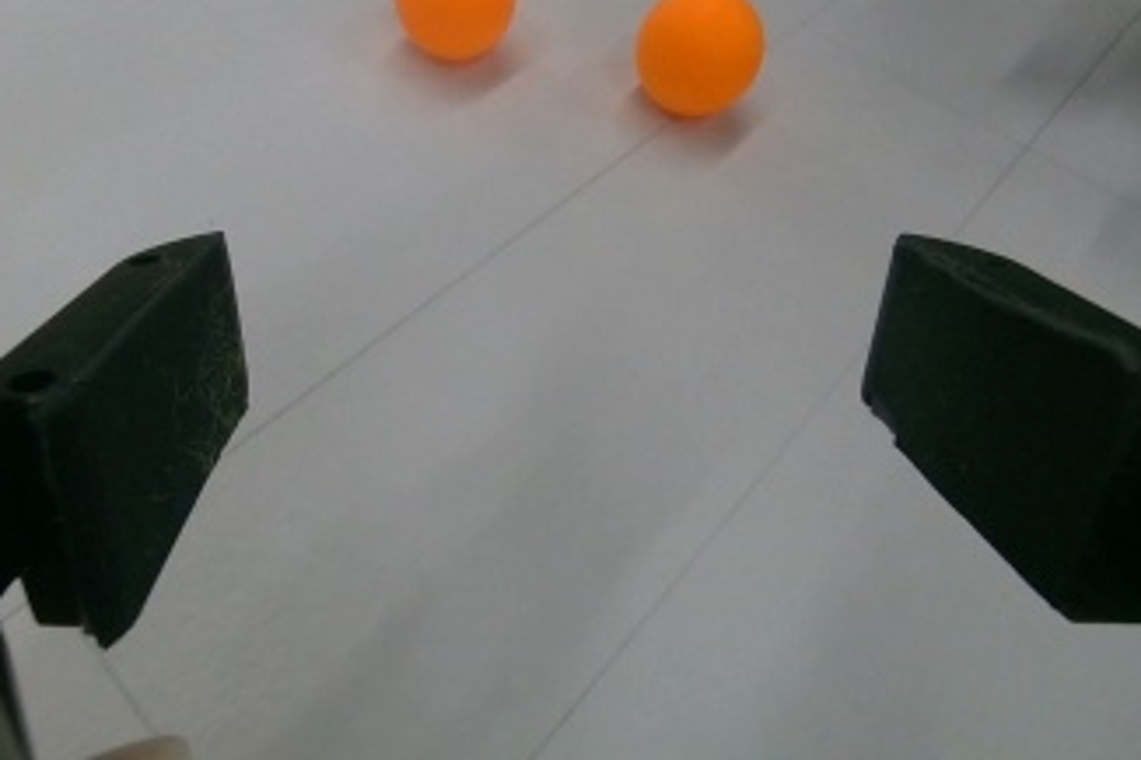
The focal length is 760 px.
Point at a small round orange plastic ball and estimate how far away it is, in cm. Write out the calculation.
Position in the image: (701, 43)
Edges: (638, 50), (761, 50)
Apparent size = 761 − 638 = 123 px
Physical size ≈ 3.7 cm
Distance = focal length × physical size ÷ apparent size = 760 × 3.7 ÷ 123 = 22.9 cm
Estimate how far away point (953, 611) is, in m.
0.168
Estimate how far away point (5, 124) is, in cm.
22.5
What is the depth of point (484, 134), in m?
0.241
